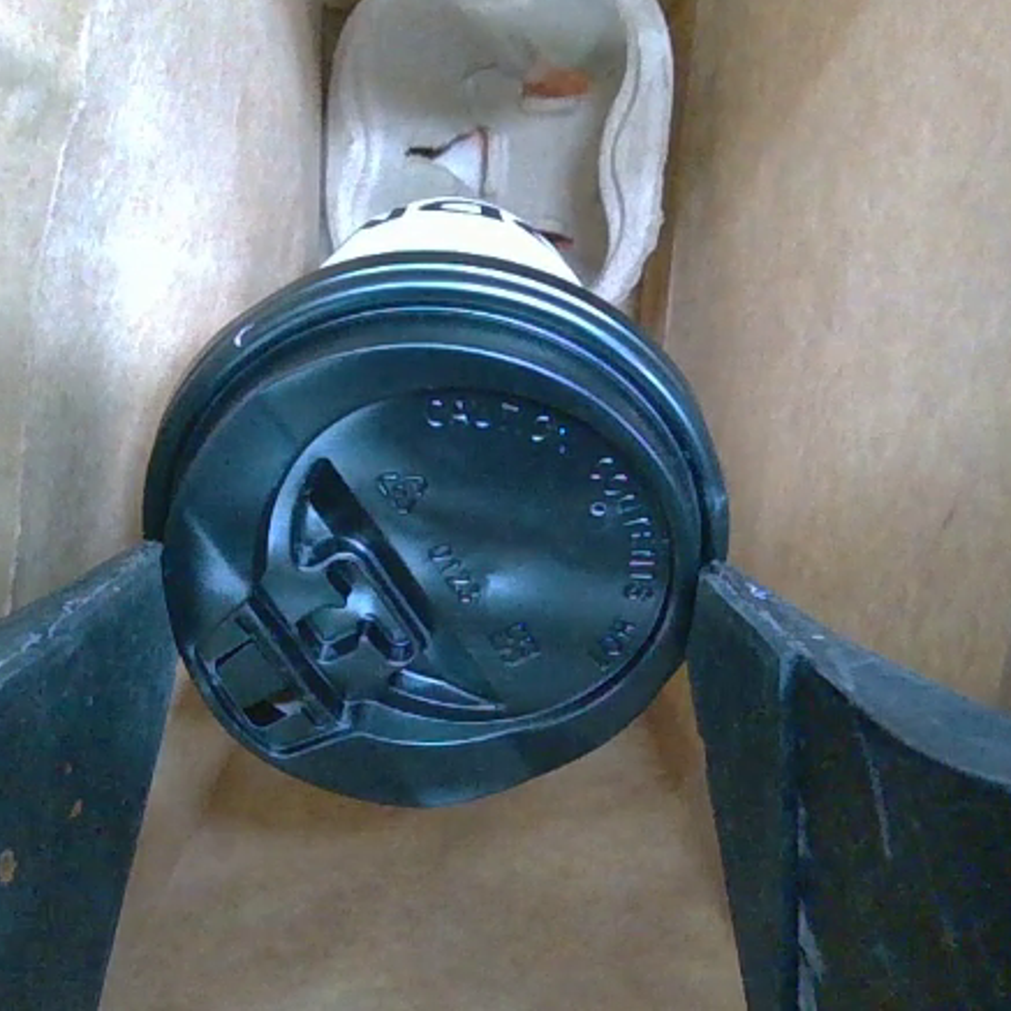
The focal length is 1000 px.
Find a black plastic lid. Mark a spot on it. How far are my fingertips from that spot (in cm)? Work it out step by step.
Where the fingertips would meet: pixel (431, 570), depth ≈ 14.9 cm
Black plastic lid: pixel (436, 514), depth ≈ 13.5 cm
Forward = object depth − fingertip depth = 13.5 − 14.9 = -1.4 cm
Right of the fingertips ≈ 0.1 cm
Down from the fingertips ≈ -0.9 cm
Distance = √(forward² + right² + down²) = √((-1.4)² + 0.1² + (-0.9)²) = 1.7 cm
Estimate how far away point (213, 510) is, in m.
0.134
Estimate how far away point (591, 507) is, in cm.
13.4
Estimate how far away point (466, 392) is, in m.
0.128
